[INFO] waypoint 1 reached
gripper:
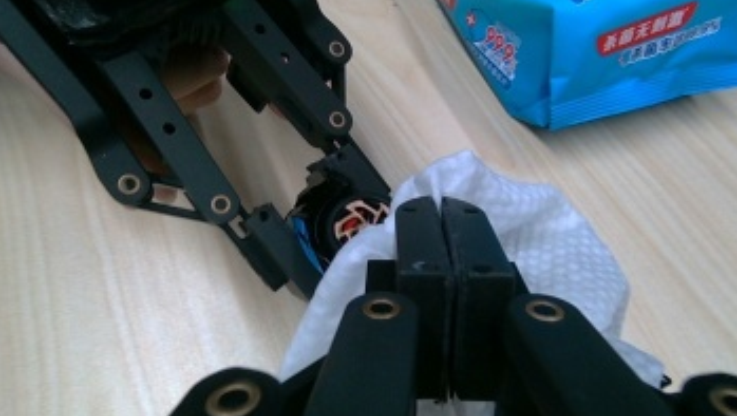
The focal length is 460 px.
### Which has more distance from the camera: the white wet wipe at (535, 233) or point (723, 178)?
point (723, 178)

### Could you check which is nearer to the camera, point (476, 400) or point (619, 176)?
point (476, 400)

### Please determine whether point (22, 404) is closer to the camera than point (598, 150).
Yep.

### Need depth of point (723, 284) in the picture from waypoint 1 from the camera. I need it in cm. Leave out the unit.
18

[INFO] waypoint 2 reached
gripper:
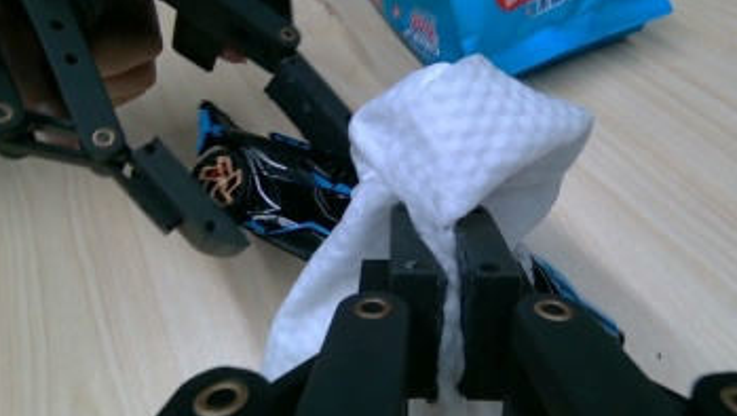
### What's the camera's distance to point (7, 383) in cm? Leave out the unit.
19

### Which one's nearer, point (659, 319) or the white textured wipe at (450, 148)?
white textured wipe at (450, 148)

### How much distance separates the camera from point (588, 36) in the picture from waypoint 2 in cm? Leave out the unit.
21

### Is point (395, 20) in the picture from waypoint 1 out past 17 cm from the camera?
Yep.

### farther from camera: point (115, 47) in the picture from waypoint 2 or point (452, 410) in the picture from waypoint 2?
point (115, 47) in the picture from waypoint 2

